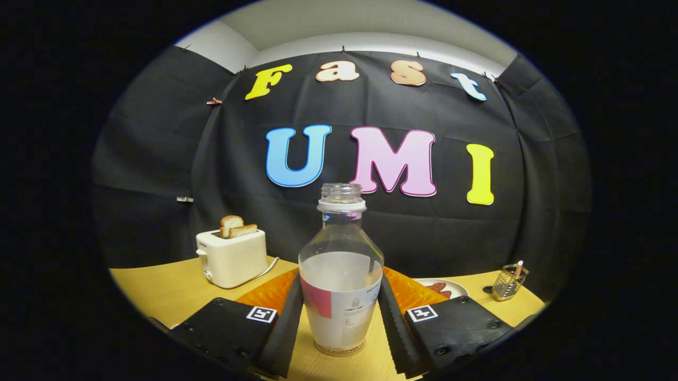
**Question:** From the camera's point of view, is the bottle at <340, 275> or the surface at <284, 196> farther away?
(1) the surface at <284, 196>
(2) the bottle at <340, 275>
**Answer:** (1) the surface at <284, 196>

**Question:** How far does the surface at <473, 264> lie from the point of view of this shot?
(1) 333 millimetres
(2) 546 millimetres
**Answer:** (2) 546 millimetres

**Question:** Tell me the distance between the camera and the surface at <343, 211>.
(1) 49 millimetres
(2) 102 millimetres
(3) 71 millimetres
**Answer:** (2) 102 millimetres

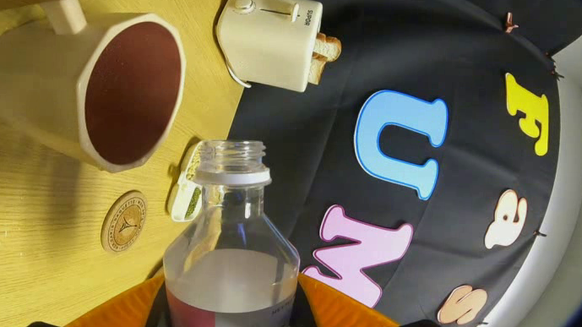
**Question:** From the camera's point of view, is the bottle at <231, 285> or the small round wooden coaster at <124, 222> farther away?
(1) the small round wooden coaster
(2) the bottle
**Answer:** (1) the small round wooden coaster

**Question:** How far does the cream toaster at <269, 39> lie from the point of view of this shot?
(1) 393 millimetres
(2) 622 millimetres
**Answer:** (1) 393 millimetres

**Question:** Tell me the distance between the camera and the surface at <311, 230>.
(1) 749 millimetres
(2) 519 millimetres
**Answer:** (1) 749 millimetres

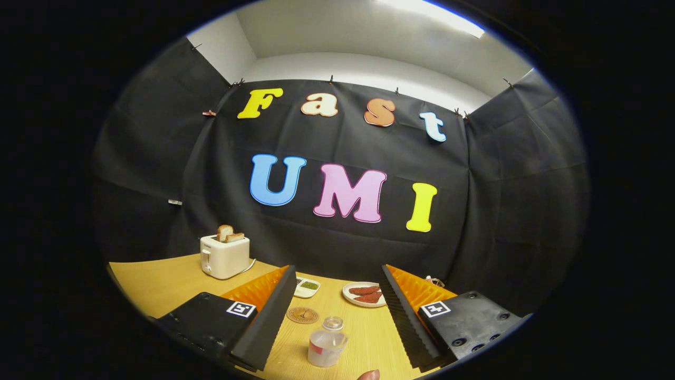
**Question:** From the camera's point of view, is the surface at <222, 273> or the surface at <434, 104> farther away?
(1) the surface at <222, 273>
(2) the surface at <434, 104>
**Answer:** (2) the surface at <434, 104>

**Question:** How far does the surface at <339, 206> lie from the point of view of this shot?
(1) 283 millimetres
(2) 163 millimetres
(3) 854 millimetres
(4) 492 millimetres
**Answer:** (3) 854 millimetres

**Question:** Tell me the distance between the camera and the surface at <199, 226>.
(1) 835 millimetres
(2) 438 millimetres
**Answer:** (1) 835 millimetres

